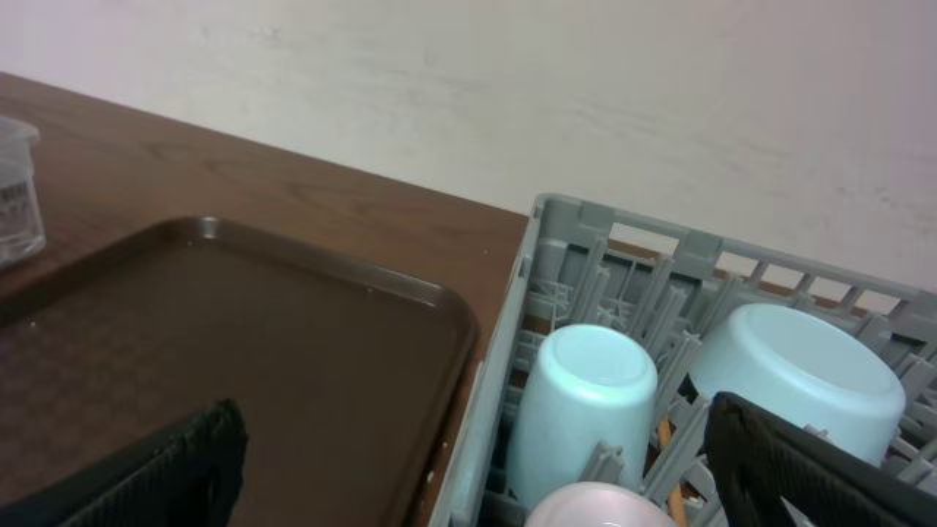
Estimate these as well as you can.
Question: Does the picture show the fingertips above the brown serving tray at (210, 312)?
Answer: No.

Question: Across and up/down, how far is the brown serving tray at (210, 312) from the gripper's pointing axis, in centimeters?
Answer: In the end effector's frame, pointing the fingers straight at the brown serving tray at (210, 312) calls for a shift of 19.1 centimeters to the left and 10.9 centimeters down.

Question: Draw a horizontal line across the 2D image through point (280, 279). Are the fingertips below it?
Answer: Yes.

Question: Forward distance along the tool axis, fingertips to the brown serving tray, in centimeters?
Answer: Still 23.1 centimeters.

